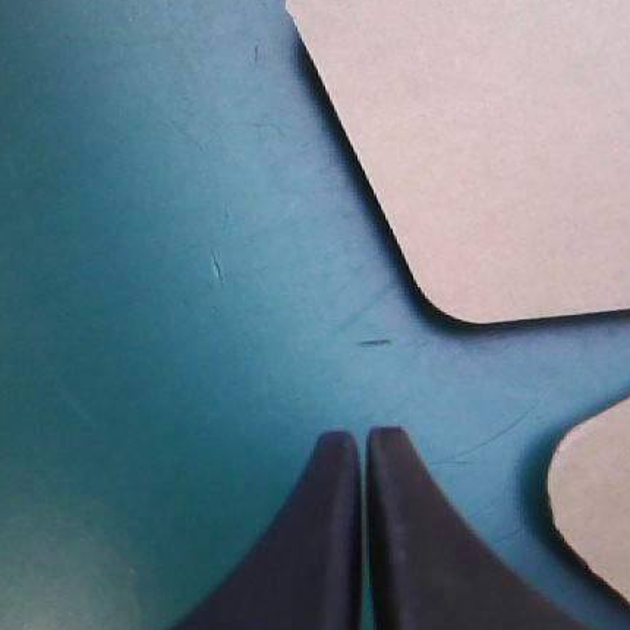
How far does the hand have to reach forward to get level with the box at (x=597, y=139) (inches)?
Approx. 4.9 inches.

Seen from my wrist camera, is the box at (x=597, y=139) above or below my line, and how far (inches)?
Up 1.5 inches.

How far does the box at (x=597, y=139) sit to either side of the jaws (inches)?
Right 2.9 inches.

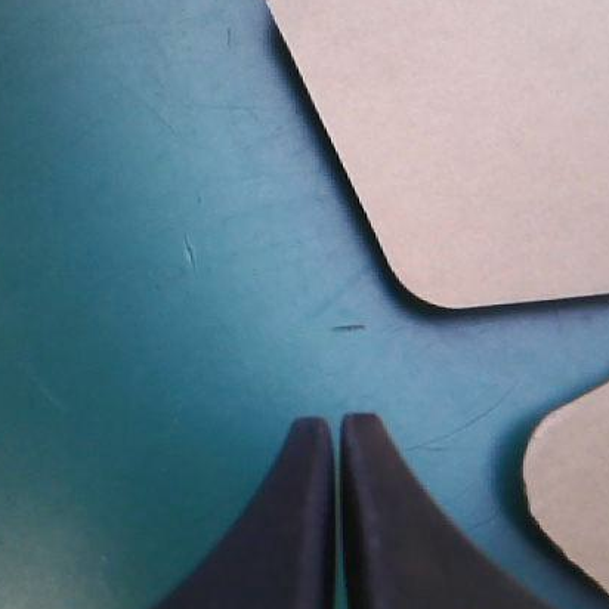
How far does the hand have to reach forward to get level with the box at (x=558, y=123) (inches)?
Approx. 4.9 inches.

Seen from my wrist camera, is the box at (x=558, y=123) above or below my line, and how far (inches)?
Up 1.5 inches.

How far does the box at (x=558, y=123) sit to either side of the jaws (inches)?
Right 2.7 inches.

